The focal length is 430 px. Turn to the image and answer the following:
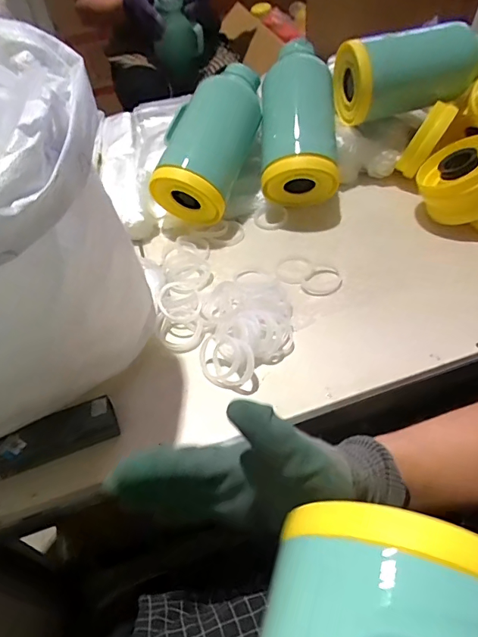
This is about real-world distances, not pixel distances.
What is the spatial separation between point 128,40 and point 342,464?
1485mm

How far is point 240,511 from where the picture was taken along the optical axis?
0.315 m

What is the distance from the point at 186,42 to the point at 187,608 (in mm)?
1397

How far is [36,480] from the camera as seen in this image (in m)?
0.476

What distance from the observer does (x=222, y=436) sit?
1.713 feet

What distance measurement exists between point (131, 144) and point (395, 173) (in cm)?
54.3

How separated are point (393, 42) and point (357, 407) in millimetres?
828

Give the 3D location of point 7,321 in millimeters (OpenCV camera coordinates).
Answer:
(-184, 3, 338)

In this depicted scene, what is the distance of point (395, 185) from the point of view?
0.902 m

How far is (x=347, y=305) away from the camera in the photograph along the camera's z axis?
2.160 feet

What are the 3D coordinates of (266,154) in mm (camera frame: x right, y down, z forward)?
(53, -323, 868)

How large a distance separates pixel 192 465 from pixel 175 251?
499mm

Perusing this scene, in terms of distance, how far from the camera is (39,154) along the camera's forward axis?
11.62 inches

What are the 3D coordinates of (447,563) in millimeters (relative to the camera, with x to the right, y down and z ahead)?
(99, 117, 203)

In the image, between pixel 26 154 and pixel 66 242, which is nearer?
pixel 26 154

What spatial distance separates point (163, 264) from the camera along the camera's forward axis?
0.733 meters

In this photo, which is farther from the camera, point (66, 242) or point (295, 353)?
point (295, 353)

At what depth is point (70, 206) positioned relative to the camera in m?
0.341

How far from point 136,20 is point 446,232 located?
1.076 metres

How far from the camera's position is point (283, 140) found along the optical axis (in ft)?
2.732

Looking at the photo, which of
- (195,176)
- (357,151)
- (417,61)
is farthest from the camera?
(417,61)

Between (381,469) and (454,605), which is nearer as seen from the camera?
(454,605)

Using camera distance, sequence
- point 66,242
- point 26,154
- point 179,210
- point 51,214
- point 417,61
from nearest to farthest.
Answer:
point 26,154
point 51,214
point 66,242
point 179,210
point 417,61
